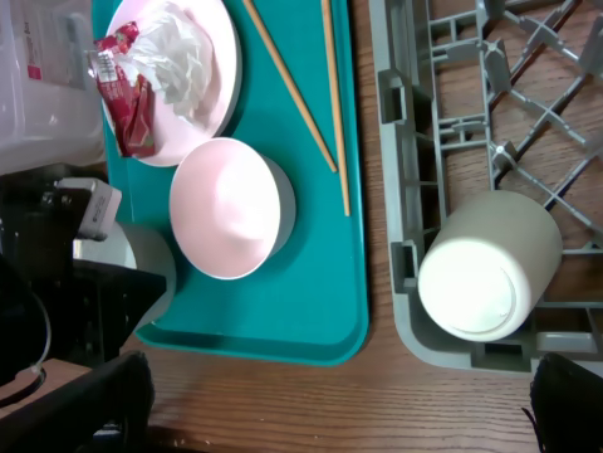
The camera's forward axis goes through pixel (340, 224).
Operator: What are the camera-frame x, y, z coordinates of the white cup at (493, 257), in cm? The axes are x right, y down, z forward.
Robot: [7.3, 1.5, 19.4]
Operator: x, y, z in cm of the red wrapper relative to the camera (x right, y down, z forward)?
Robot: [-21.3, -12.7, 41.3]
